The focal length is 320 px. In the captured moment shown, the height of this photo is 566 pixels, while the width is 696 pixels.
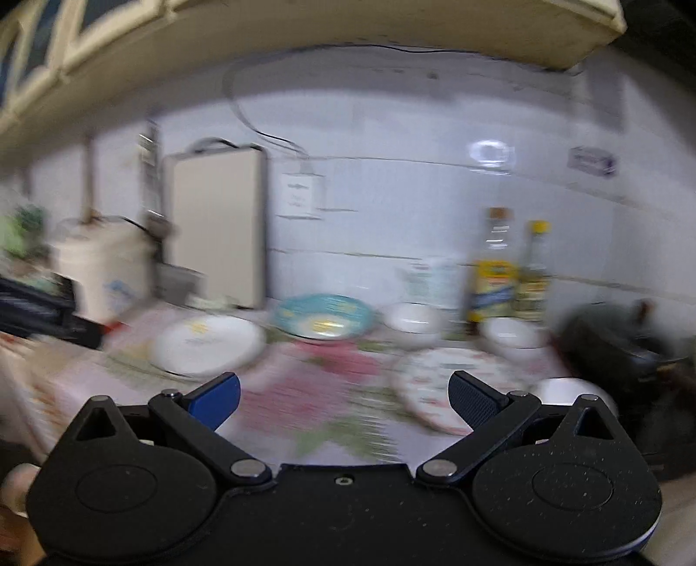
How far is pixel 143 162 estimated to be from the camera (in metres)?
0.65

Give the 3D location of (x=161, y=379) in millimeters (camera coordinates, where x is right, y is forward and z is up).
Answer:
(-294, 462, -123)

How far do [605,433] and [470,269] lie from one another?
611 millimetres

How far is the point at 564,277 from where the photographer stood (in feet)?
1.94

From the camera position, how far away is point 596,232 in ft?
1.76

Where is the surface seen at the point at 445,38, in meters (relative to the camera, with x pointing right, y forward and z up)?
(0.186, 0.419, 0.478)

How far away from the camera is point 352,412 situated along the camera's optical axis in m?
0.42

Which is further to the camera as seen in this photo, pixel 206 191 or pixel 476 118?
pixel 206 191

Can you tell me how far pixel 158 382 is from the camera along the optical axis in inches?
17.87

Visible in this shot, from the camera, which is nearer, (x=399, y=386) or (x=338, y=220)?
(x=399, y=386)

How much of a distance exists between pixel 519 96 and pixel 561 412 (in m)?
0.65

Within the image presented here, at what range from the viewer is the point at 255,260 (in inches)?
26.46

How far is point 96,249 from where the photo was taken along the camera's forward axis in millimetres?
533

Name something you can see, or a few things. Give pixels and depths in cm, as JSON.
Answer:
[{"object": "bottles", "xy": [496, 284], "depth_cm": 57.2}, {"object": "blue egg plate", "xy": [324, 321], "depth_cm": 65.6}, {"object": "pink rabbit plate", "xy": [439, 392], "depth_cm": 45.5}, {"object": "white plate", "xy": [206, 345], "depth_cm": 56.6}]

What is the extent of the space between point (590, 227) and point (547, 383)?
40.2cm

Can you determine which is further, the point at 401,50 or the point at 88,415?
the point at 401,50

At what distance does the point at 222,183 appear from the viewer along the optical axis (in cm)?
64.1

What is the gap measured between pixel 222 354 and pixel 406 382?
0.31m
